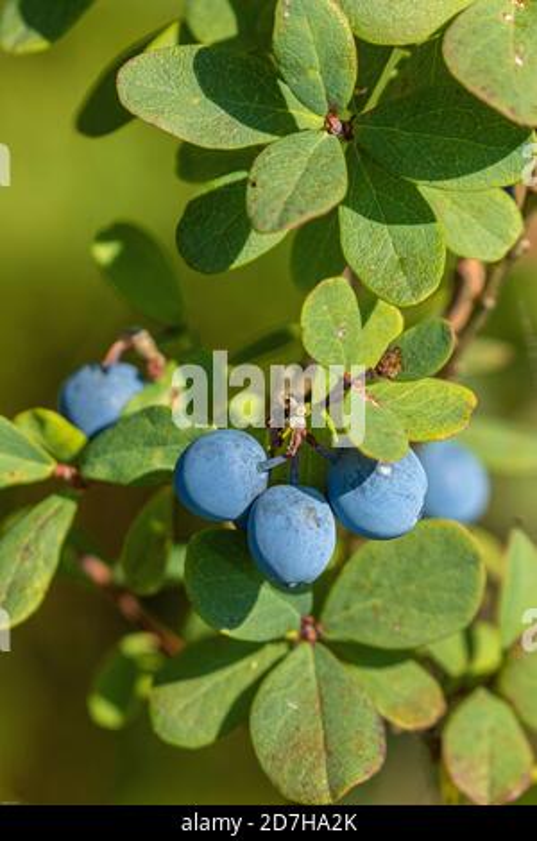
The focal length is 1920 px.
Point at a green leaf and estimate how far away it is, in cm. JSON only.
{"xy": [212, 97], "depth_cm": 16.4}
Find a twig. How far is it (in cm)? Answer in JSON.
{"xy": [478, 296], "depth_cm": 20.4}
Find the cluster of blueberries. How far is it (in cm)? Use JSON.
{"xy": [292, 507], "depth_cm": 15.9}
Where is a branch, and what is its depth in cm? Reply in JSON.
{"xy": [129, 605], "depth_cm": 22.2}
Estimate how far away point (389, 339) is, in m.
0.169
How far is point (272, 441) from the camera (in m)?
0.166
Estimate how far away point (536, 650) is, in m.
0.207
